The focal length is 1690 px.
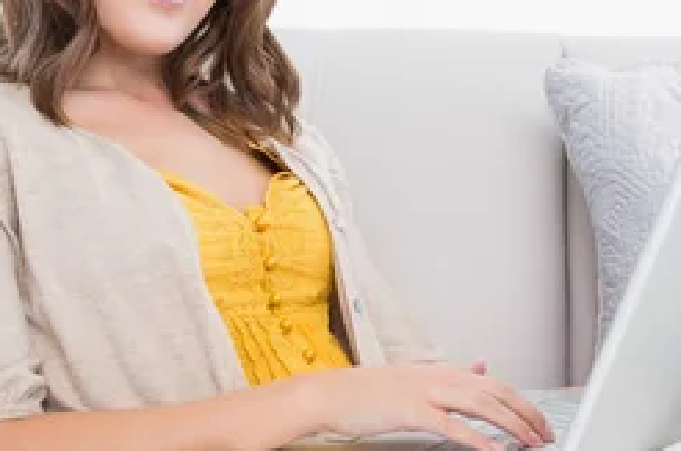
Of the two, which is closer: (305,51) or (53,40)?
(53,40)

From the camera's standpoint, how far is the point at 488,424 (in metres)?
1.43

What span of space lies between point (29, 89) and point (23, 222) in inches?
7.2

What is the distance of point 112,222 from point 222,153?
287 millimetres

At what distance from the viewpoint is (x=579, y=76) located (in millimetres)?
1827

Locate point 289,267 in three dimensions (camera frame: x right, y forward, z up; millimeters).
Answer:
(-50, 1673, -41)

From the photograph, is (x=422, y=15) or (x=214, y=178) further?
(x=422, y=15)

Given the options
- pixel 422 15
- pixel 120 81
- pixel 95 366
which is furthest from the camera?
pixel 422 15

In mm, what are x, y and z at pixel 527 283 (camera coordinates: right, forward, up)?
(209, 1880, -65)

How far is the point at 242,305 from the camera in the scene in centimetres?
161

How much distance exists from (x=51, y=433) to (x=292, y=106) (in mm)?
621

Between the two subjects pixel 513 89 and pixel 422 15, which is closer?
pixel 513 89

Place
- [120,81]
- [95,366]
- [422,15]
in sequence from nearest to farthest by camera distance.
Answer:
1. [95,366]
2. [120,81]
3. [422,15]

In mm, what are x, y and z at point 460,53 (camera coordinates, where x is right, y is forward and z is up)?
(142, 1981, 202)

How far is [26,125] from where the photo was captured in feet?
5.02

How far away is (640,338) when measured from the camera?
3.62ft

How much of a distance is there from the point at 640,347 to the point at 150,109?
80cm

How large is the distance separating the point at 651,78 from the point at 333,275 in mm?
413

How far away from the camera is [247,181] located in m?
1.75

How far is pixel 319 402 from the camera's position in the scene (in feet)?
4.33

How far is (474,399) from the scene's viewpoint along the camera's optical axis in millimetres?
1305

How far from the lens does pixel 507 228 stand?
189cm

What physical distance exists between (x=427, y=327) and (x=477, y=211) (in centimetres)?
14
